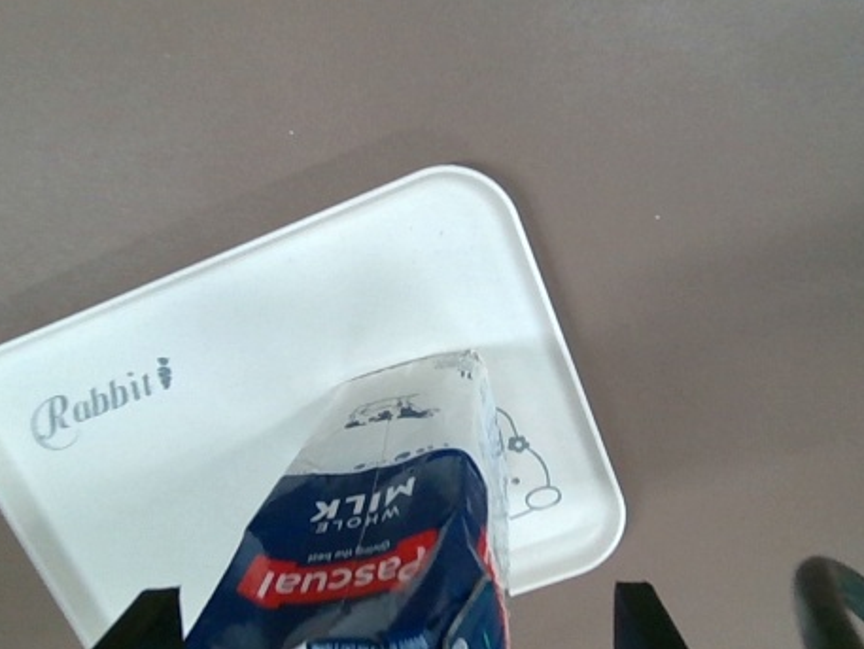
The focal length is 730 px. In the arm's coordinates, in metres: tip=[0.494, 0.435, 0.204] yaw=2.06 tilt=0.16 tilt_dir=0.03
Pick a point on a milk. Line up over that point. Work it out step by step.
Milk: pixel (377, 593)
Spot straight below the gripper: (434, 427)
Error right in the picture ~ -0.008 m
Error up in the picture ~ -0.011 m
Picture right, in the arm's axes = (cos(yaw), sin(yaw)) = (cos(2.06), sin(2.06)) = (-0.470, 0.883)
Picture up, in the arm's axes = (-sin(yaw), cos(yaw)) = (-0.883, -0.470)
Move = error right * picture right + error up * picture up = -0.008 * (-0.470, 0.883) + (-0.011) * (-0.883, -0.470) = (0.013, -0.002) m
Target = tip + move = (0.494, 0.435) + (0.013, -0.002) = (0.507, 0.433) m
Distance to move = sqrt(0.013**2 + (-0.002)**2) = 0.013 m
Lined up before the move (within 0.02 m)? 0.013 < 0.02, so yes
